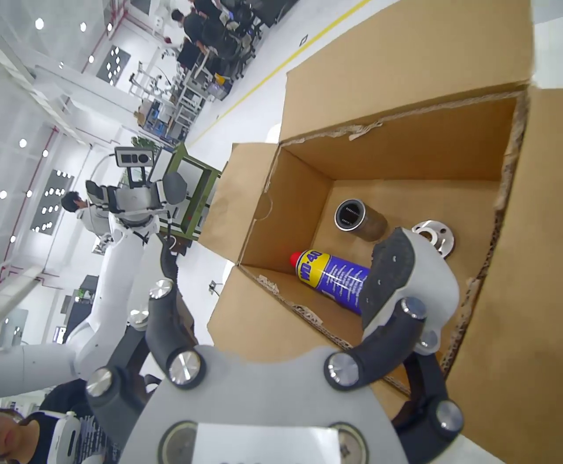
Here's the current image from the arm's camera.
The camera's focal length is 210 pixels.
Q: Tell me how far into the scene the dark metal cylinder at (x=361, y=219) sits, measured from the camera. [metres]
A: The range from the camera to the dark metal cylinder at (x=361, y=219) is 0.303 metres.
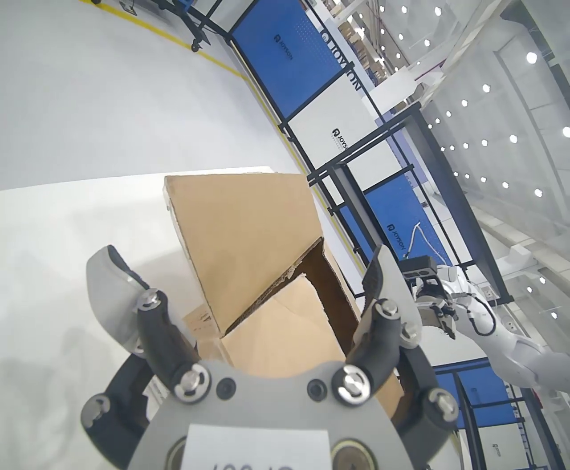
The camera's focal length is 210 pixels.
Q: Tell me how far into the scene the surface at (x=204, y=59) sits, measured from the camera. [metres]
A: The range from the camera to the surface at (x=204, y=59) is 2.168 metres.
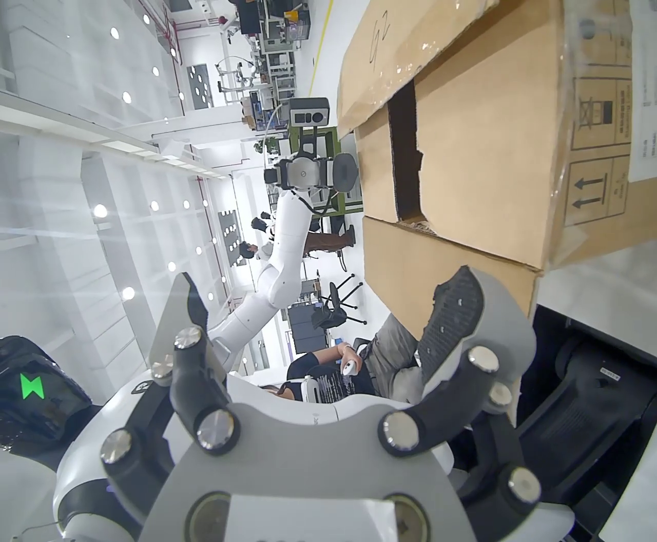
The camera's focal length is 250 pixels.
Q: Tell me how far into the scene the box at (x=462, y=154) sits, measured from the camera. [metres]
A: The range from the camera to the box at (x=462, y=154) is 0.170 metres.
